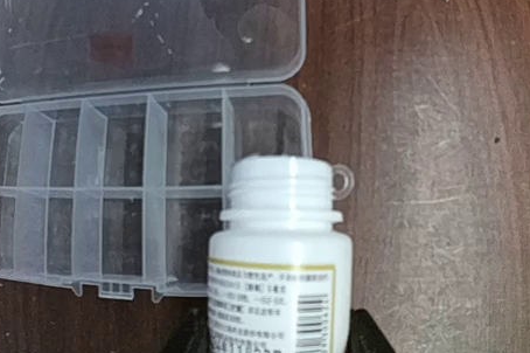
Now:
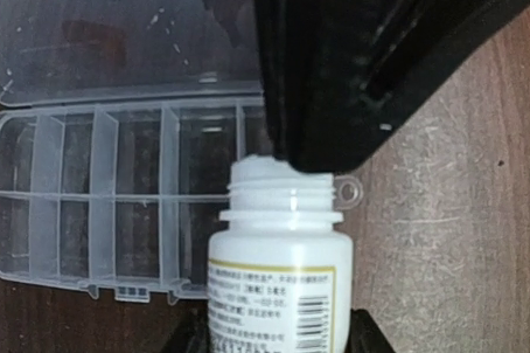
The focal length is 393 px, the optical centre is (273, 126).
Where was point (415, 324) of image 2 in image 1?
[414, 312]
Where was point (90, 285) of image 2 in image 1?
[74, 282]
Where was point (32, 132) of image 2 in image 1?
[21, 129]
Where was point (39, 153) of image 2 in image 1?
[26, 147]
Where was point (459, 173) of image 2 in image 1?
[453, 151]
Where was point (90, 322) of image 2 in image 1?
[75, 317]
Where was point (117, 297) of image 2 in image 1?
[100, 294]
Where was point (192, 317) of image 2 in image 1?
on the gripper
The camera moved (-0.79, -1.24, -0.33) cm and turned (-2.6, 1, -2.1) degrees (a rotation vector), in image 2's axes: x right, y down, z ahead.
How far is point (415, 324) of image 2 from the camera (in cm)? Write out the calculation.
Same point in image 1: (414, 312)
Lens distortion: too large to triangulate
Estimated depth ~ 12.4 cm
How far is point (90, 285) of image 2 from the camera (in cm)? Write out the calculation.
Same point in image 1: (74, 282)
Lens distortion: too large to triangulate
Estimated depth ~ 12.5 cm
